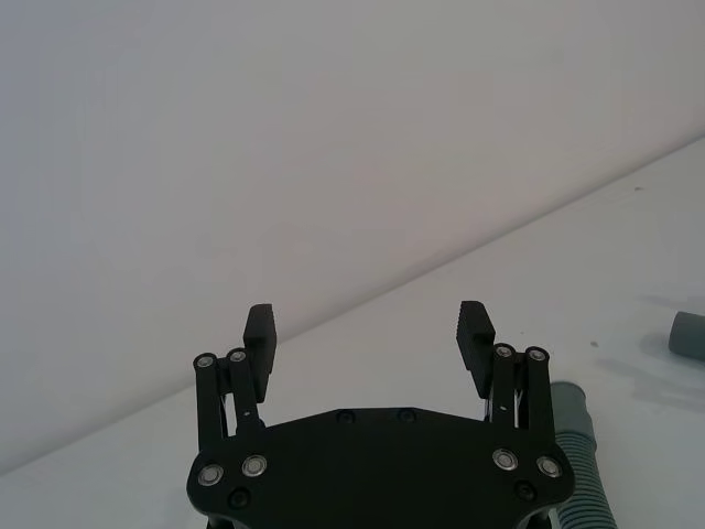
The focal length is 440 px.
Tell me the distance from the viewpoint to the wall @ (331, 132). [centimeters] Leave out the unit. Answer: 37.5
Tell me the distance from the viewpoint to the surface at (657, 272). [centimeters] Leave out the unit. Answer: 36.9
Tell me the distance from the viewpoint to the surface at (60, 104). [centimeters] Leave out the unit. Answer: 28.8
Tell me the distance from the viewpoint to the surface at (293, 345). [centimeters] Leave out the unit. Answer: 41.6
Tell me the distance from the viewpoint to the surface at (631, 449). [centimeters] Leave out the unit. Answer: 24.5
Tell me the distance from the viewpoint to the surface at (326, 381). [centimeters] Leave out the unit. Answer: 35.6
